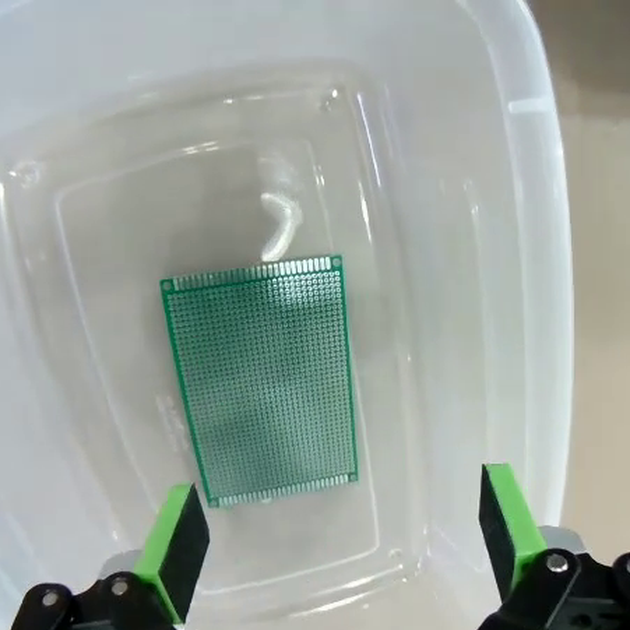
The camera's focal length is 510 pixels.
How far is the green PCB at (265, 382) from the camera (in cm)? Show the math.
Actual span ≈ 8.0 cm
Edge pixels: (182, 395), (351, 369)
Span in the image = √((351 − 182)² + (395 − 369)²) = 171 px
Distance = focal length × actual span / span in the image = 510 × 8.0 / 171 = 23.9 cm
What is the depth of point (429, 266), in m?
0.219
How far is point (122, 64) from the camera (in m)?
0.177
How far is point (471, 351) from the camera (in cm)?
19.6
